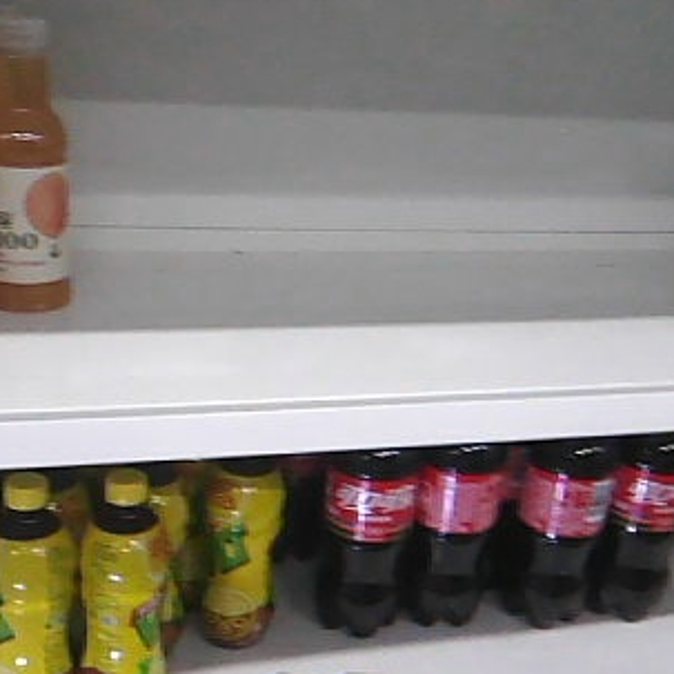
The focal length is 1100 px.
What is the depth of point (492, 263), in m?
1.02
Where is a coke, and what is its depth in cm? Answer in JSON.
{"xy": [370, 486], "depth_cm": 90.9}
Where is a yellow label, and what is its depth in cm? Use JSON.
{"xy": [123, 568], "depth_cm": 78.3}
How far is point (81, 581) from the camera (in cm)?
81.5
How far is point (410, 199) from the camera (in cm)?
102.0
